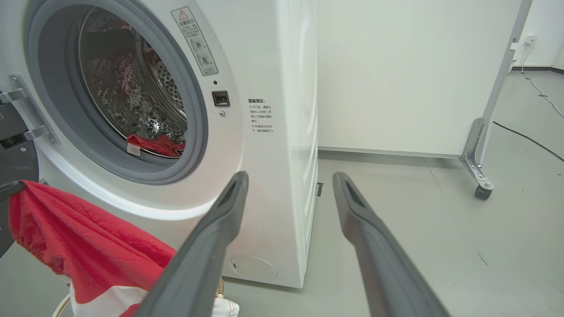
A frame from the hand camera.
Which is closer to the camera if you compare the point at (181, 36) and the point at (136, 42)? the point at (181, 36)
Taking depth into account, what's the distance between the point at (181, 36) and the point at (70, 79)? 30.5 centimetres
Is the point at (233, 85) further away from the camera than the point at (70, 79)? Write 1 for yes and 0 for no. 0
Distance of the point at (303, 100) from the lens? 36.8 centimetres
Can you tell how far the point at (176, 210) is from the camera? 44.2 centimetres
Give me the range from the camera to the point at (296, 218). 37.9 centimetres
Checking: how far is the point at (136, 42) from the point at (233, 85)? 56.7 centimetres
